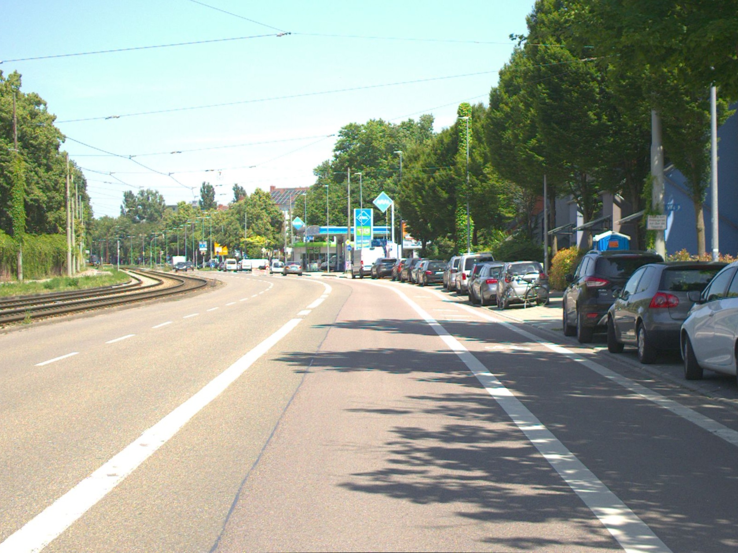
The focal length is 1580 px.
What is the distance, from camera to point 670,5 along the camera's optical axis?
93.9 feet

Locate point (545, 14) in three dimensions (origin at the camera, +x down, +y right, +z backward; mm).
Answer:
(-9593, 6521, -58106)

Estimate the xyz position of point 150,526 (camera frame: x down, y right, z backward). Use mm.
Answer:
(1398, -1235, -8929)

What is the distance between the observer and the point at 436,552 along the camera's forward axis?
8338 millimetres

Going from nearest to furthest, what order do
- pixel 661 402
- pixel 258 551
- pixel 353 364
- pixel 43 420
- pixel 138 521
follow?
1. pixel 258 551
2. pixel 138 521
3. pixel 43 420
4. pixel 661 402
5. pixel 353 364

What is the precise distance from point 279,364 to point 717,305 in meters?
6.18

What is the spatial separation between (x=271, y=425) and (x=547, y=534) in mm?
5719

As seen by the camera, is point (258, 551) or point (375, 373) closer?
point (258, 551)

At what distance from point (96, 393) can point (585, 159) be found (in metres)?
40.2

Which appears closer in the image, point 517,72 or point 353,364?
point 353,364

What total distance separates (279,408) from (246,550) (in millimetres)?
7700

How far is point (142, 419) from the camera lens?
49.0ft

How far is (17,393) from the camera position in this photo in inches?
723

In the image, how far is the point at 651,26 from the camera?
27.6 metres

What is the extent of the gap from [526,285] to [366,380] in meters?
30.8

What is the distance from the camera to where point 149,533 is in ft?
28.7

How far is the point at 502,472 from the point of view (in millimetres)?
11624

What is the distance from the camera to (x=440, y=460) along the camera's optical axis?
40.2 ft

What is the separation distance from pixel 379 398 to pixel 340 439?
393 centimetres

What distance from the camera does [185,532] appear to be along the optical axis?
28.8ft

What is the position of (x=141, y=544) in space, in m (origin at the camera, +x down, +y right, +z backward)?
(1.42, -1.21, -8.42)

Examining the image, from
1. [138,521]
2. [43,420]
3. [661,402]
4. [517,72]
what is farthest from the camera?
[517,72]

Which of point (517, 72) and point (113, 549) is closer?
point (113, 549)
